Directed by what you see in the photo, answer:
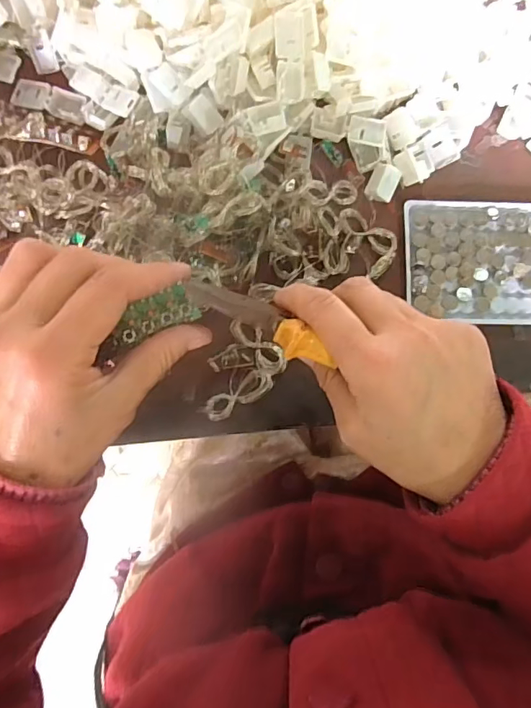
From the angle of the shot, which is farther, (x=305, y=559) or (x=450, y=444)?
(x=305, y=559)

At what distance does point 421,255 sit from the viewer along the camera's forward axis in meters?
0.360

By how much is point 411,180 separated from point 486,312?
0.115m

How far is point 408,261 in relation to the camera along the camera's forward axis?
36.1 centimetres

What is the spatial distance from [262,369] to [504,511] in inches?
7.09

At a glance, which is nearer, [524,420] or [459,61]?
[524,420]

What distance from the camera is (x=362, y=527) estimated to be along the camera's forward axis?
396 mm

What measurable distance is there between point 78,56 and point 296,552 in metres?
0.408

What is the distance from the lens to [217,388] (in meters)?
0.359

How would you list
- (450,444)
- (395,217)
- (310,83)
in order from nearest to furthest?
(450,444)
(310,83)
(395,217)

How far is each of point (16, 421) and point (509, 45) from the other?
17.03 inches

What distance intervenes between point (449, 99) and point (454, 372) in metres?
0.249

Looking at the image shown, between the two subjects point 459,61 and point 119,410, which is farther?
point 459,61

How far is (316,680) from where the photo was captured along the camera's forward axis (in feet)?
0.805

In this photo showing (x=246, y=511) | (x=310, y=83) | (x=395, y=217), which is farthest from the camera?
(x=246, y=511)

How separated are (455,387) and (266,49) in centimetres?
26.4

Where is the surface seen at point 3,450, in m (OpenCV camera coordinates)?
(-0.108, 0.039, 0.217)

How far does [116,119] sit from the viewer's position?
363 mm

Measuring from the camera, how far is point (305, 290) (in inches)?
9.65

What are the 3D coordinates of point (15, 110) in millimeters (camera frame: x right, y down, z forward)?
(-182, -179, 364)

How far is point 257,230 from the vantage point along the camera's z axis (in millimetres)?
357

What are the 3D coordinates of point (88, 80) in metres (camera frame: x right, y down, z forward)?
(-0.128, -0.200, 0.357)

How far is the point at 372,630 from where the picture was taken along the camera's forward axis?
0.281 meters
